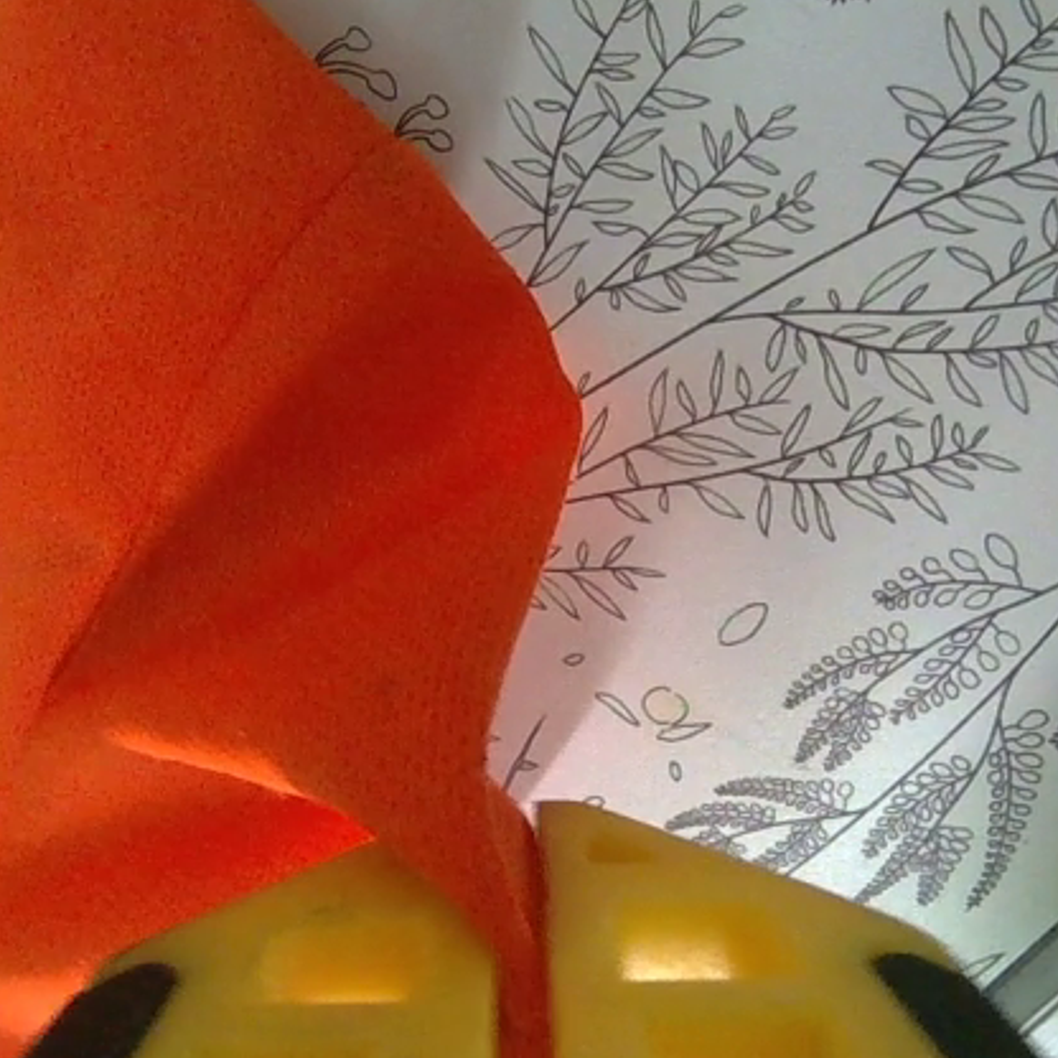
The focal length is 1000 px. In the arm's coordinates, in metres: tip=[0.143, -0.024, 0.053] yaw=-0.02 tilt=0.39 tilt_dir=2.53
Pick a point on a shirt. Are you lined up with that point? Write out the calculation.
Shirt: at (69, 375)
Going straight down, the gripper lands at: (623, 665)
Offset right in the image ≈ -0.079 m
Offset up in the image ≈ 0.039 m
Image right, in the arm's axes = (cos(yaw), sin(yaw)) = (cos(-0.02), sin(-0.02)) = (1.000, -0.020)
Image up, in the arm's axes = (-sin(yaw), cos(yaw)) = (0.020, 1.000)
Move = offset right × image right + offset up × image up = -0.079 × (1.000, -0.020) + 0.039 × (0.020, 1.000) = (-0.078, 0.041) m
Goal = tip + move = (0.143, -0.024) + (-0.078, 0.041) = (0.065, 0.017) m
Length of the move = √((-0.078)² + 0.041²) = 0.088 m
Lined up (within 0.02 m)? 0.088 ≥ 0.02, so no
